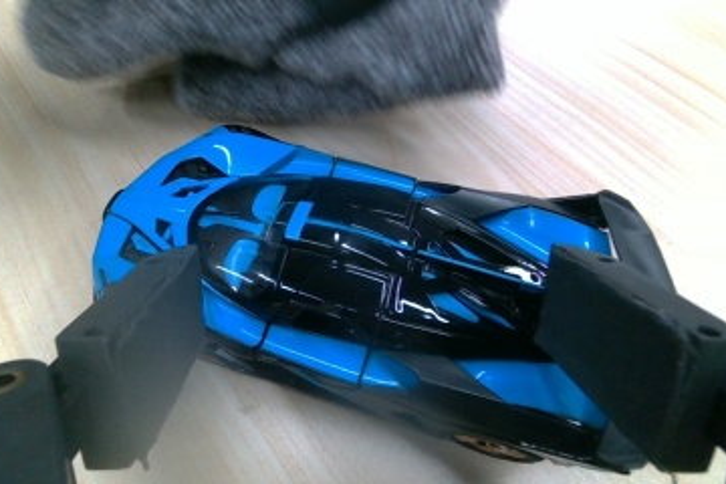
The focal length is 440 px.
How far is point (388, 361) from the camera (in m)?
0.098
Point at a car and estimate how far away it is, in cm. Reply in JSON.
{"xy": [376, 269], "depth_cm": 10.1}
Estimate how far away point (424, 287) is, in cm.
10.0
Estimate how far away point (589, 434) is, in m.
0.077
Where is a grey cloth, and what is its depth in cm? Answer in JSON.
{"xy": [293, 47], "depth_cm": 13.4}
